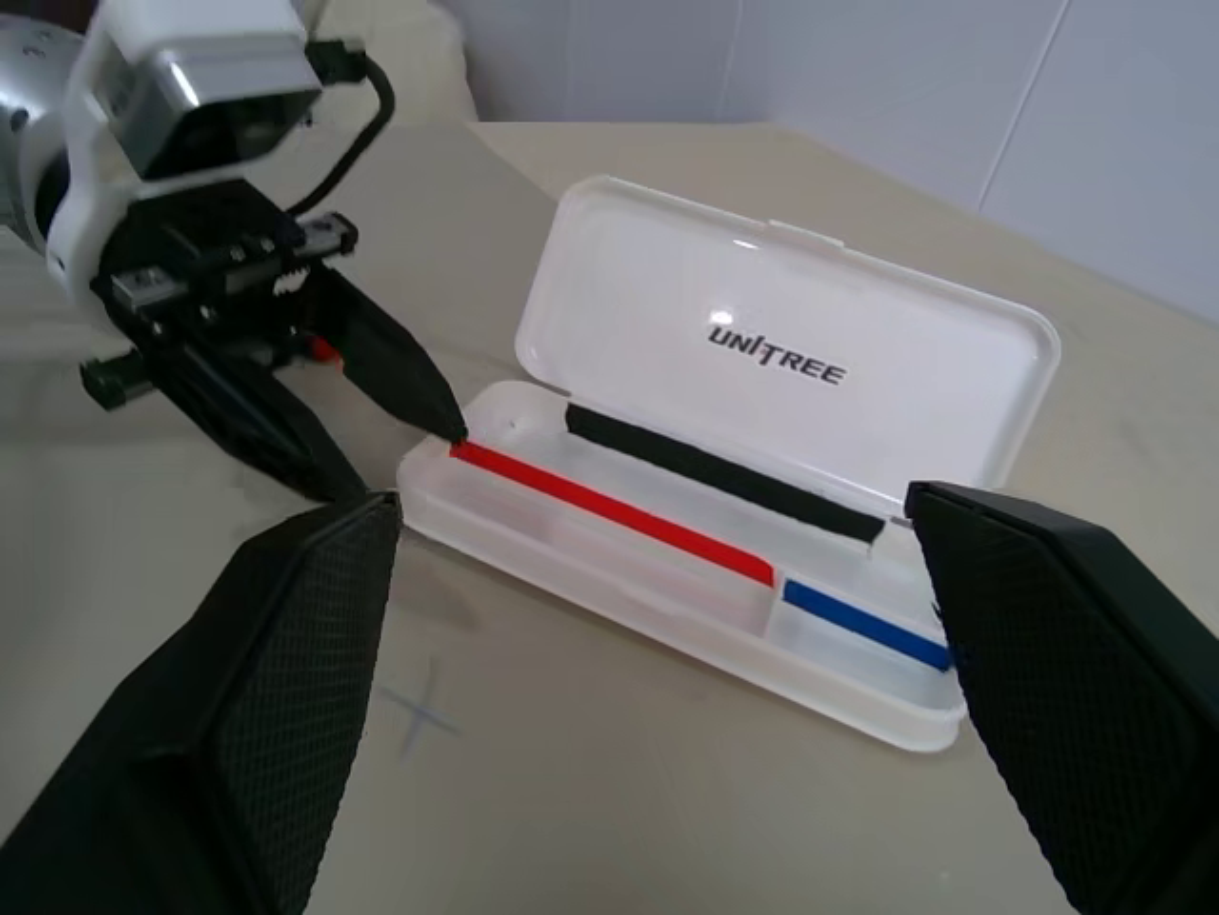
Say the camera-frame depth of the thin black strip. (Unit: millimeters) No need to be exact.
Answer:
That's 320 mm.
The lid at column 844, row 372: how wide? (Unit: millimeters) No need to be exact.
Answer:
I'd estimate 95 mm.
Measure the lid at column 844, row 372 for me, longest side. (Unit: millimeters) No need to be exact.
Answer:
Roughly 205 mm at its longest.
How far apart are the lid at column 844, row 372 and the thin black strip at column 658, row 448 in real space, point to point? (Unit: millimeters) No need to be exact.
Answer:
The distance is about 82 mm.
